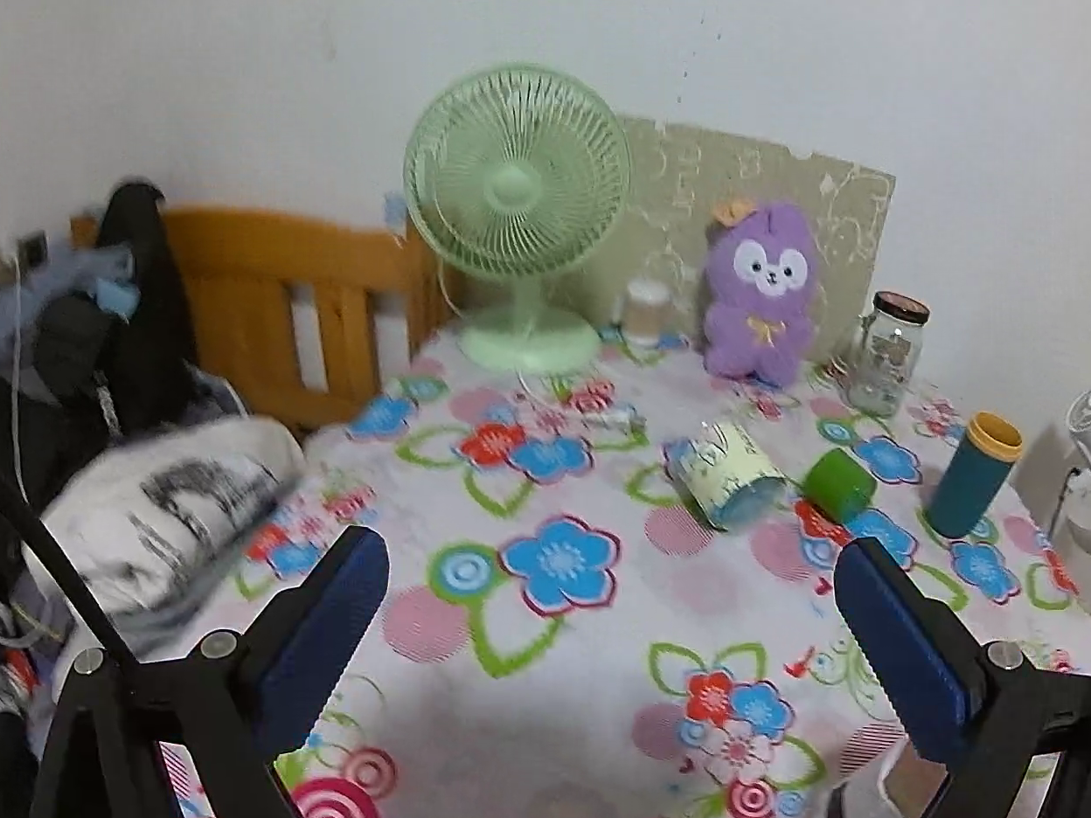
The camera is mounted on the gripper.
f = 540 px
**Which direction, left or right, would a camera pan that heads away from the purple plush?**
Left.

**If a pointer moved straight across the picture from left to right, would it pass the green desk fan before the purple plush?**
Yes.

